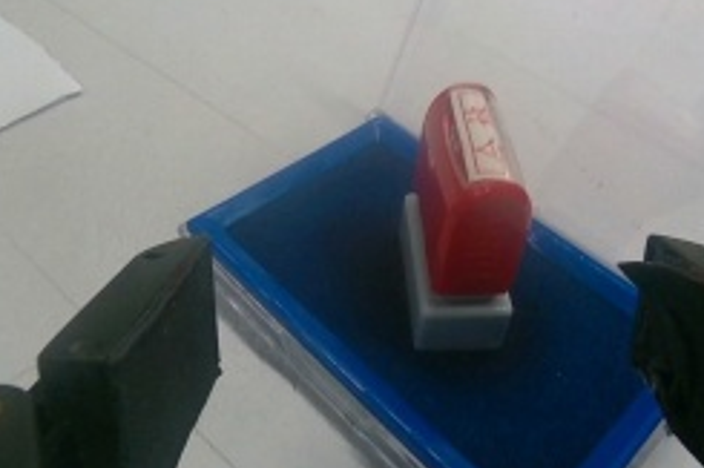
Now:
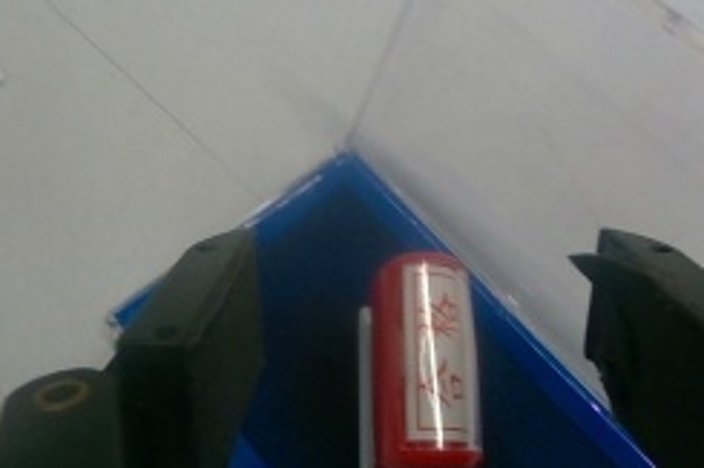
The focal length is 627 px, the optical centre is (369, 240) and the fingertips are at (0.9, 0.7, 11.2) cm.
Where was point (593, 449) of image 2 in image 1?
[620, 314]
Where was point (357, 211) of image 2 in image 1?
[389, 157]
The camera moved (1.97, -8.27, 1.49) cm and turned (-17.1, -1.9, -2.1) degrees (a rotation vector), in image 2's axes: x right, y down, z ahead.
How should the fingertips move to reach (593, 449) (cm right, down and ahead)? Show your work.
Match in image 1: (620, 314)
Lens distortion: small
With the camera's turn undone = (620, 314) rotated by (17.1, 1.9, 2.1) degrees = (647, 135)
Shift in y = 135 - 449 = -314 px
Pixels from centre = 135 - 240 = -105 px
Depth = (focal length × move down - pixels from centre × move ahead) / shift = (627 × (-8.27) - (-105) × 1.49) / (-314) = (-5185.29 - (-156.45)) / (-314) = -5028.84 / (-314) = 16.0 cm
Right of the camera = (x - centre x) × depth / focal length = (593 - 369) × 16.0 / 627 = 5.7 cm
Down from the camera = (y - centre y) × depth / focal length = (449 - 240) × 16.0 / 627 = 5.3 cm
Offset = (right, down, depth) - fingertips = (5.7, 5.3, 16.0) - (0.9, 0.7, 11.2) = (4.8, 4.6, 4.8) cm
If I closed now, would that point be between the fingertips? no
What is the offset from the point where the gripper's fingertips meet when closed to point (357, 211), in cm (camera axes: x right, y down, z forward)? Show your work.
Match in image 1: (389, 157)
Lens distortion: small
With the camera's turn undone = (389, 157) rotated by (17.1, 1.9, 2.1) degrees = (420, -47)
Shift in y = -47 - 211 = -258 px
Pixels from centre = -47 - 240 = -287 px
Depth = (focal length × move down - pixels from centre × move ahead) / shift = (627 × (-8.27) - (-287) × 1.49) / (-258) = (-5185.29 - (-427.63)) / (-258) = -4757.66 / (-258) = 18.4 cm
Right of the camera = (x - centre x) × depth / focal length = (357 - 369) × 18.4 / 627 = -0.4 cm
Down from the camera = (y - centre y) × depth / focal length = (211 - 240) × 18.4 / 627 = -0.9 cm
Offset = (right, down, depth) - fingertips = (-0.4, -0.9, 18.4) - (0.9, 0.7, 11.2) = (-1.3, -1.6, 7.2) cm
If I closed now, would that point be between the fingertips? no
